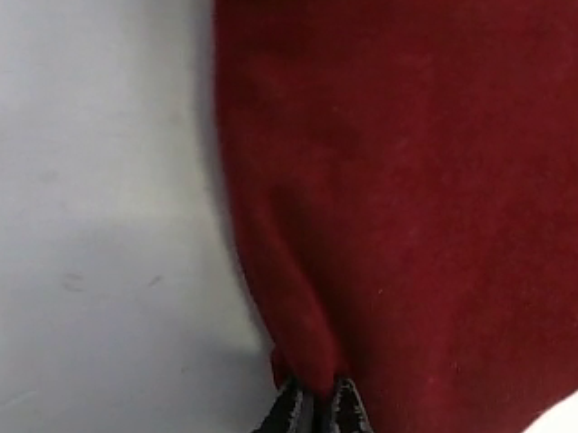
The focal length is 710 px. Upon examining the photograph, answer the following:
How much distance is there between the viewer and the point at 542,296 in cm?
17.3

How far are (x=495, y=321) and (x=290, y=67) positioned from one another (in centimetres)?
8.3

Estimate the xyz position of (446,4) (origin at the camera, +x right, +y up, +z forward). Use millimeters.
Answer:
(30, 39, 136)

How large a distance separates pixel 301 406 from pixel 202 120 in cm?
5.1

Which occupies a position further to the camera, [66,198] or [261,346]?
[261,346]

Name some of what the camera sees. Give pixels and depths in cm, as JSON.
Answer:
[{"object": "maroon t-shirt", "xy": [537, 140], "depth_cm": 16.2}]

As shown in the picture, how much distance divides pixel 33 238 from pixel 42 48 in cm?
2.8

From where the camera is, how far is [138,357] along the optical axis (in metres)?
0.129

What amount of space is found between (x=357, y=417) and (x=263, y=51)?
6.2 centimetres

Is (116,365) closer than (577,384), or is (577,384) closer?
(116,365)

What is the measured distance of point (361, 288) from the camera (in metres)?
0.141

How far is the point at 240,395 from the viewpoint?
0.472ft

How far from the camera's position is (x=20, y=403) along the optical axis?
0.119m

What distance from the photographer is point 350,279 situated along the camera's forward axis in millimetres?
139

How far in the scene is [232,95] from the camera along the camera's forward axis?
12.1 cm

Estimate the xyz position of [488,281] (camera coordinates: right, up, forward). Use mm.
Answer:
(47, -15, 164)

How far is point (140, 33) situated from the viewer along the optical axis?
4.42 inches

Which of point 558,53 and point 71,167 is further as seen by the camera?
point 558,53
